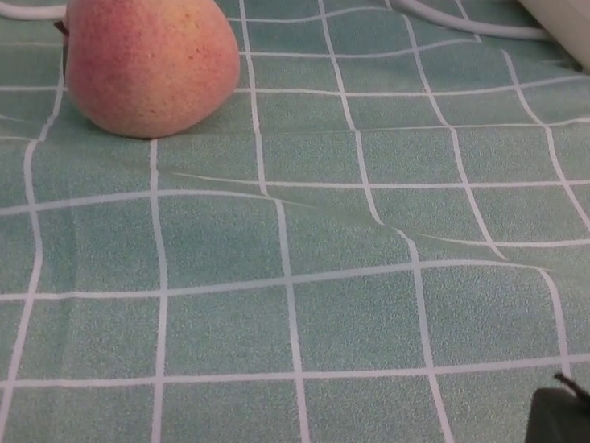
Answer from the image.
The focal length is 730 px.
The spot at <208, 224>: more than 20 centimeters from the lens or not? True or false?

true

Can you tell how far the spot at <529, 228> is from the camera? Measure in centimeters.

31.7 centimeters from the camera.

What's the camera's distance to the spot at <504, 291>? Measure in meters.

The camera is 0.265 meters from the spot at <504, 291>.

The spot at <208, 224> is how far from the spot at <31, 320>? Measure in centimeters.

It comes to 7.1 centimeters.

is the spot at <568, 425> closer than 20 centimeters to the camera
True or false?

true

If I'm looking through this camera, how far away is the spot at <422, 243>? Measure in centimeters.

It's about 27.8 centimeters away.

